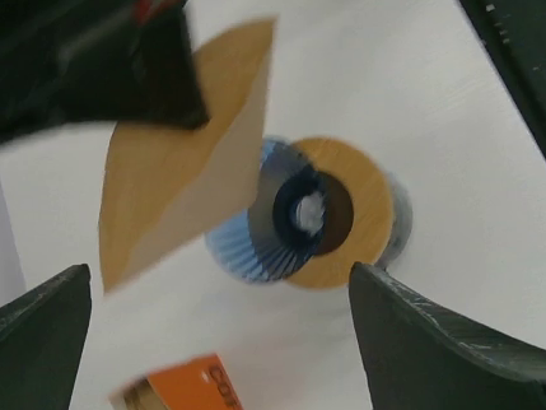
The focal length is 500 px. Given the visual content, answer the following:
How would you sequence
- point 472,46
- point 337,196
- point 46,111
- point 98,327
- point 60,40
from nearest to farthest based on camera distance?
1. point 60,40
2. point 46,111
3. point 337,196
4. point 472,46
5. point 98,327

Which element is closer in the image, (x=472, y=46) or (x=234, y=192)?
(x=234, y=192)

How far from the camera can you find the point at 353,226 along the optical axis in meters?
0.378

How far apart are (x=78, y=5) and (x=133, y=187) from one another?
0.302 ft

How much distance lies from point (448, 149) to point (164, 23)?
0.333m

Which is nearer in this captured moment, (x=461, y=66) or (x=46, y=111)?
(x=46, y=111)

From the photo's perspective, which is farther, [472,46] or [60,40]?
[472,46]

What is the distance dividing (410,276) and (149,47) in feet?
1.139

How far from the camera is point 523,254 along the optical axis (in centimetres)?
41.8

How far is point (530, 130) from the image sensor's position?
0.421m

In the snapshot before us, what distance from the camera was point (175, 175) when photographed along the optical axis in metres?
0.228

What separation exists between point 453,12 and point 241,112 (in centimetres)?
30.5

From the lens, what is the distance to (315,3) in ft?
1.703

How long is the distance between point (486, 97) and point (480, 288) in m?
0.161

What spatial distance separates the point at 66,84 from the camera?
6.64 inches

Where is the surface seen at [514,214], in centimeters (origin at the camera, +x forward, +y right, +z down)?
(42.2, 19.5, 0.8)

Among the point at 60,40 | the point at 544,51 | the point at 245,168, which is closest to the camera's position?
the point at 60,40

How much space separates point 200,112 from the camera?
229 mm

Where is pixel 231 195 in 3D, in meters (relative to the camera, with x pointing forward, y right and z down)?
(0.272, -0.023, -0.005)

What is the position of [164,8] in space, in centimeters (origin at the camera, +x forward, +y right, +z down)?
(16.8, -3.7, -6.7)

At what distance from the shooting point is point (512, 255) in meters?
0.422

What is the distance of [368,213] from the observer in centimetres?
37.3

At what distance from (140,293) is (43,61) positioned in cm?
50.6
